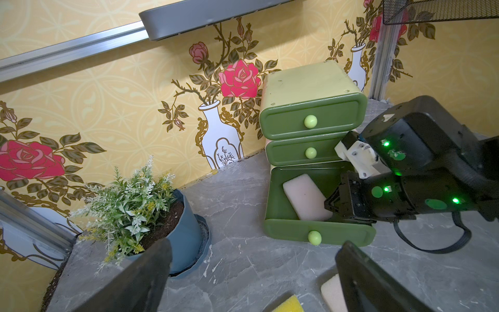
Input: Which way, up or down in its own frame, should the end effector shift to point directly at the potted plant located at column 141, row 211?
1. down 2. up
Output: 1
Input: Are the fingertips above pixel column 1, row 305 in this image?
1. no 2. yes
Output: 2
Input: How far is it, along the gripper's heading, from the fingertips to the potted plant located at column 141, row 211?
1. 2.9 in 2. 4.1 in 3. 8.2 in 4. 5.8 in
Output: 4
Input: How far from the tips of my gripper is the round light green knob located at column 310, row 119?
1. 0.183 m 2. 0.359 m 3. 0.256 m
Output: 3
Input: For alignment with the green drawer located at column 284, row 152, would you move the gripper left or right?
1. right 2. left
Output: 1
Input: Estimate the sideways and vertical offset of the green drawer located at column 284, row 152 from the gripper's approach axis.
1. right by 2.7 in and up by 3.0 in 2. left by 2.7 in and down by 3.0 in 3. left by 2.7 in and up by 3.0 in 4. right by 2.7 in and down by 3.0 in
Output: 4
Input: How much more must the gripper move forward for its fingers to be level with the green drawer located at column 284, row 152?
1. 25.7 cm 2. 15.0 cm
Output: 1
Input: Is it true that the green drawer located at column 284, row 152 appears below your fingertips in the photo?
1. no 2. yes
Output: 1
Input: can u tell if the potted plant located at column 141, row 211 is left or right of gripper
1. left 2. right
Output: 1
